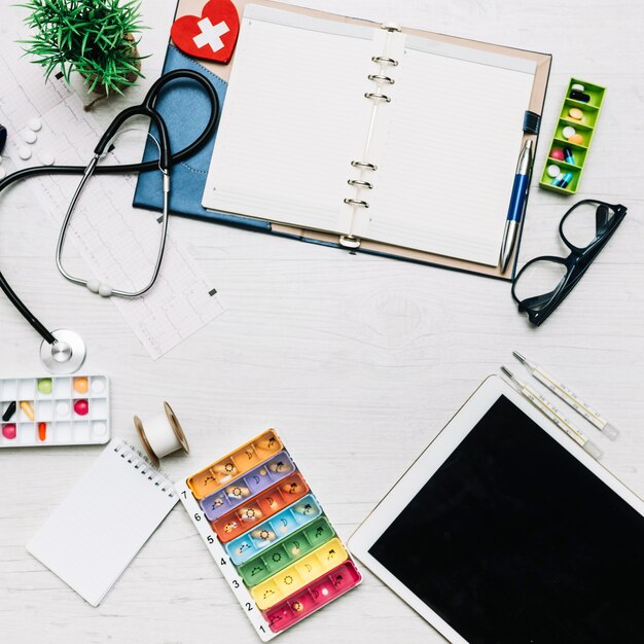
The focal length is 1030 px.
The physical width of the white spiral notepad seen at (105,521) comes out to 8.8 centimeters.
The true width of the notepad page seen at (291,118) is 14.5 centimeters.
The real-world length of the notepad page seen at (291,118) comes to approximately 20.9 centimeters.
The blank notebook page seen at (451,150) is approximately 13.5 centimeters in width.
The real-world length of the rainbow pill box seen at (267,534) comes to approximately 17.7 centimeters.
